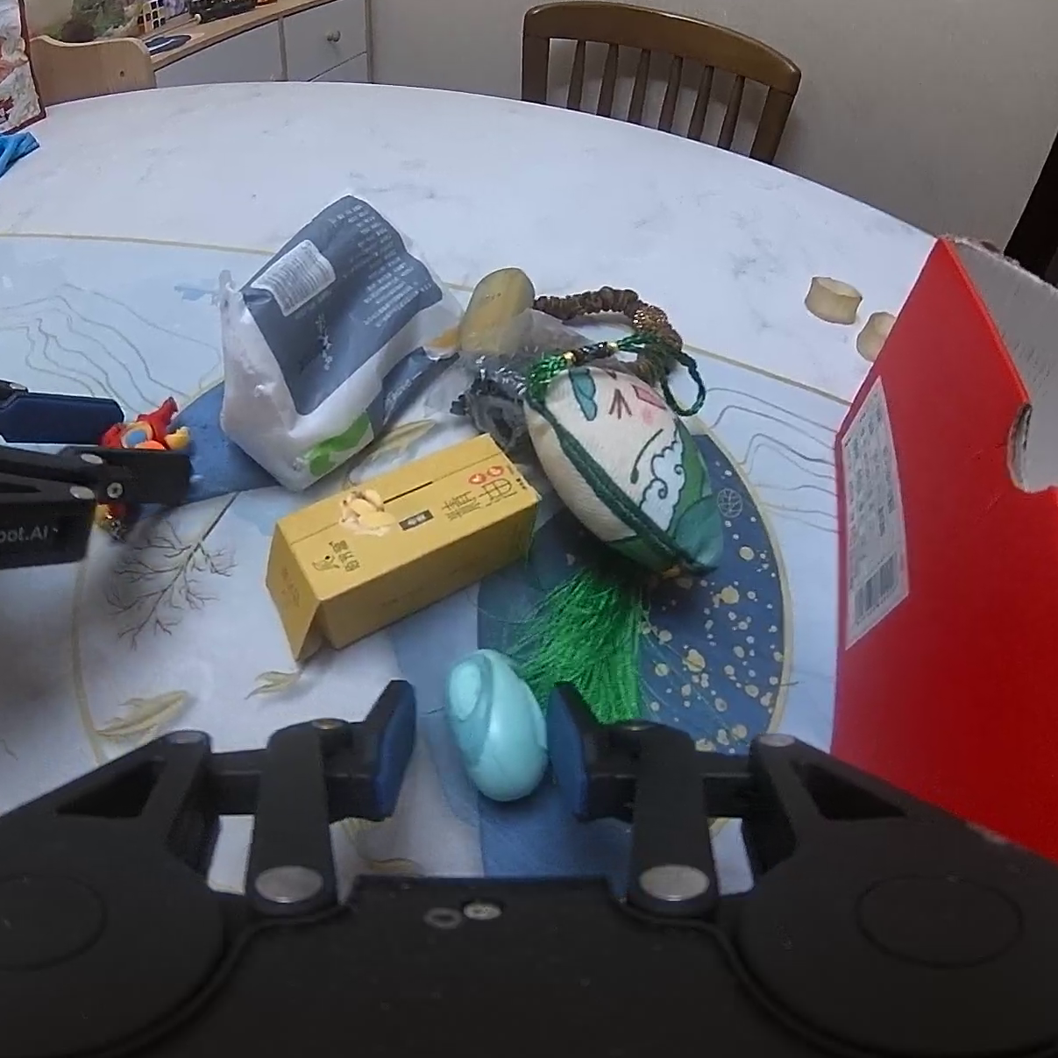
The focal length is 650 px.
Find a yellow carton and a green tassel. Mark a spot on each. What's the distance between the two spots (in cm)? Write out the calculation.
Yellow carton: pixel (402, 543), depth ≈ 16.4 cm
Green tassel: pixel (621, 472), depth ≈ 16.1 cm
Difference across the image ≈ 5.8 cm
Depth difference = 16.4 - 16.1 = 0.3 cm
Total distance = √(difference across the image² + depth difference²) = √(5.8² + 0.3²) = 5.8 cm
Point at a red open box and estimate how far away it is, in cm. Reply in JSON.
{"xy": [955, 578], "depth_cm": 12.8}
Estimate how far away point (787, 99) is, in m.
0.70
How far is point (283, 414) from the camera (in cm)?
17.8
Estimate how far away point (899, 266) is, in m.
0.35
